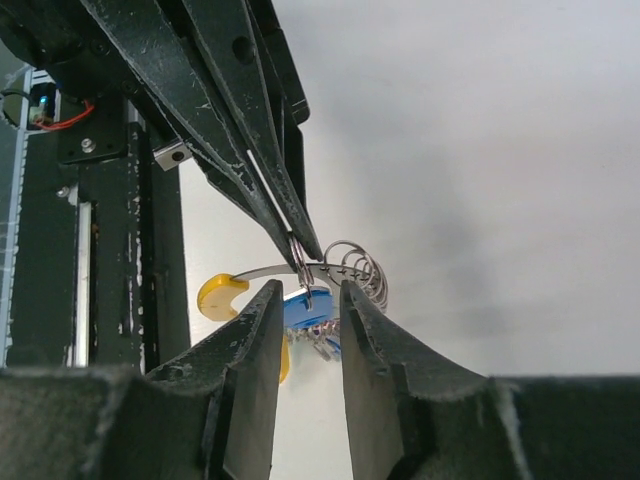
The spot at (604, 88) and the spot at (468, 262) differ in depth, and the closer of them is the spot at (468, 262).
The real-world distance between the spot at (391, 308) and the spot at (468, 262) is approximately 3.2 inches.
The camera sees the spot at (563, 442) at a depth of 1.2 inches.
From where the picture was taken, the spot at (140, 31) is about 5.6 inches away.
